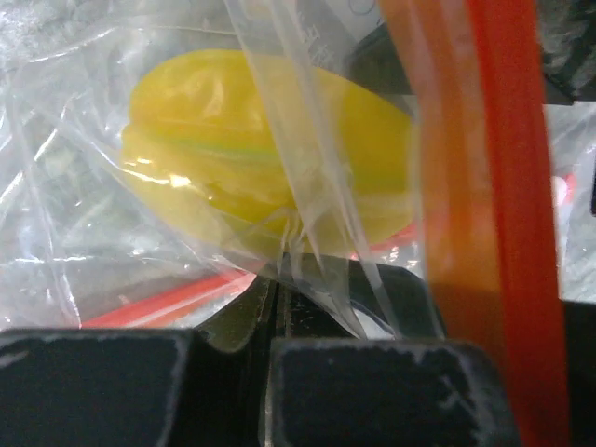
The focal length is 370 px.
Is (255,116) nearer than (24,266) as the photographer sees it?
Yes

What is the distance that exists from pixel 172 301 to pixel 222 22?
11.1cm

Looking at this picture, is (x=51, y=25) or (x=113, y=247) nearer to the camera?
(x=51, y=25)

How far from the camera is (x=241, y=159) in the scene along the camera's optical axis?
11.6cm

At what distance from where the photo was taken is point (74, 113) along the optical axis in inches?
4.90

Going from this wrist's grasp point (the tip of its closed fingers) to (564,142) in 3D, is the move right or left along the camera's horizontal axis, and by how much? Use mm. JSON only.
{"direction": "right", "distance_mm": 113}

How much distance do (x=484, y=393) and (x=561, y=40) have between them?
9.6 centimetres

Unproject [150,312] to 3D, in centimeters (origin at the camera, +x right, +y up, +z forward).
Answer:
(-6.5, -3.8, 16.0)

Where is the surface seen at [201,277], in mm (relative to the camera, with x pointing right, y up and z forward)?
(-41, -22, 156)

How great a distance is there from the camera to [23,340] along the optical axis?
3.5cm

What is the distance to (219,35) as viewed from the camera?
121 millimetres

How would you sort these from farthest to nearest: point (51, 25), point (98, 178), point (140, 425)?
point (98, 178) > point (51, 25) > point (140, 425)

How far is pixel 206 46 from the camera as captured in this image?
0.122 meters

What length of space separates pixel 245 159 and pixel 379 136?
0.139 feet

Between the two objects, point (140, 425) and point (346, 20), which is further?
point (346, 20)

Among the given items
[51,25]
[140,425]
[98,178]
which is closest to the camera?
[140,425]

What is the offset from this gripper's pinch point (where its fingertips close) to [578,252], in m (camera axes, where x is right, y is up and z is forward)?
(0.139, 0.005, 0.030)

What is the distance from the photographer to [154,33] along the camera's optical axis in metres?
0.118

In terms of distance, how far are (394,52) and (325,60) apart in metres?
0.027

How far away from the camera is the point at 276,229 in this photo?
4.93 inches

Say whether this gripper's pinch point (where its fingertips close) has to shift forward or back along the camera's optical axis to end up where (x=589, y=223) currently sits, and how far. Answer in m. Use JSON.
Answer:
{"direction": "forward", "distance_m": 0.023}

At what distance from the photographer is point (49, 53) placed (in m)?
0.116

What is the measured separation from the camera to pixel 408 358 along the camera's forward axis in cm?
3.3

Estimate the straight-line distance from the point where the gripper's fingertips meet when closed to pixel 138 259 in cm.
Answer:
6.7

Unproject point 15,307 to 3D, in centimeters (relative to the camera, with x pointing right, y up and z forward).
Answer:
(-11.8, -3.4, 15.1)

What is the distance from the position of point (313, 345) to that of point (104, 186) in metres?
0.128

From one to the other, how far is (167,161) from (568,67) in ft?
0.391
